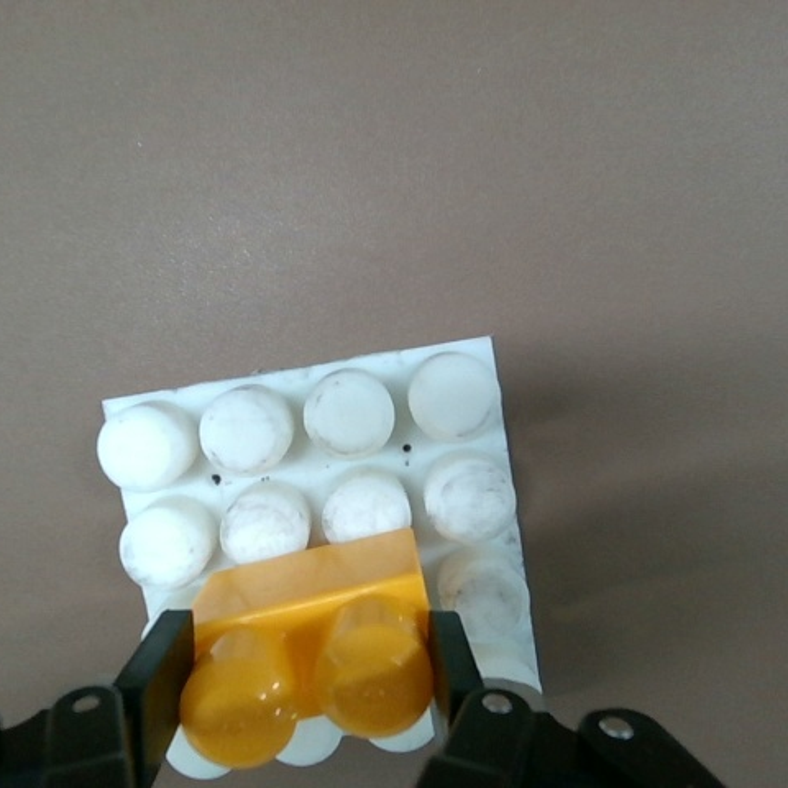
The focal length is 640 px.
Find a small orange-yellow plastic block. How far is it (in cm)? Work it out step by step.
Pixel: (309, 632)
Opposite edges: (191, 677), (426, 624)
Span in pixels = sqrt((426 - 191)^2 + (677 - 624)^2) = 241 px
True span ≈ 5.4 cm
Distance from the camera = focal length * true span / span in pixels = 640 * 5.4 / 241 = 14.3 cm
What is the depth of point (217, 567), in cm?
20.5
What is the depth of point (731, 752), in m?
0.22
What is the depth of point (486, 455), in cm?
20.0
